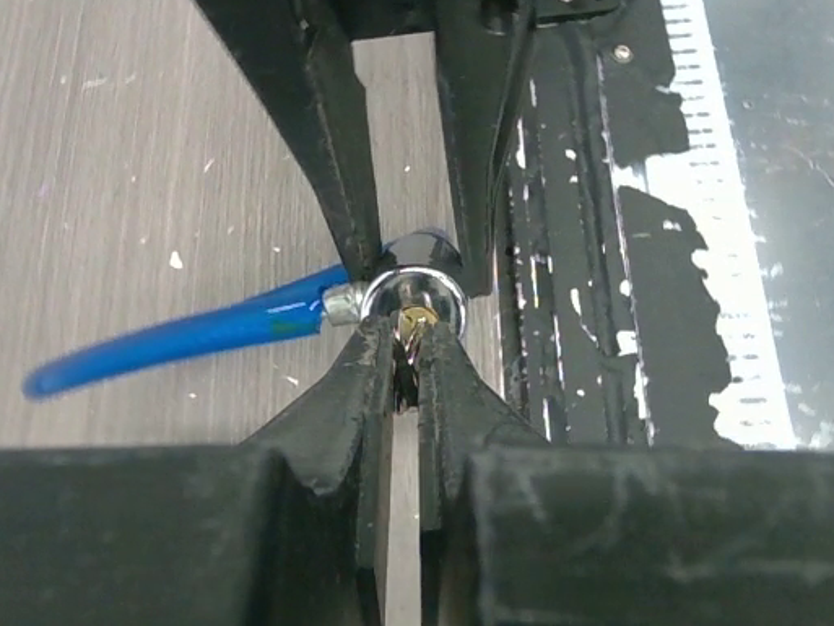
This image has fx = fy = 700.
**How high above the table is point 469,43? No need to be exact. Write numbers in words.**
twenty-five centimetres

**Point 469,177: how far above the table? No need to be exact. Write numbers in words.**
twenty-two centimetres

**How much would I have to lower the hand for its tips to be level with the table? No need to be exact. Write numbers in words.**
twenty-three centimetres

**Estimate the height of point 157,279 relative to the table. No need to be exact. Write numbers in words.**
zero centimetres

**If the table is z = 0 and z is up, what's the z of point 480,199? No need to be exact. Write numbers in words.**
twenty-two centimetres

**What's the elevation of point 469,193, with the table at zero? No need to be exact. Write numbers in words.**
twenty-two centimetres

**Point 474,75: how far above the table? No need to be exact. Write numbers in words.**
twenty-four centimetres

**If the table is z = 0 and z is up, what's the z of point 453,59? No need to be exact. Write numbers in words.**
twenty-five centimetres

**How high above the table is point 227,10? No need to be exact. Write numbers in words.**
twenty-six centimetres

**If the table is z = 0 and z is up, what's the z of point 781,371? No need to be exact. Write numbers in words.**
zero centimetres

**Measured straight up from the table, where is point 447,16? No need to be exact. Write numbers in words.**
twenty-five centimetres

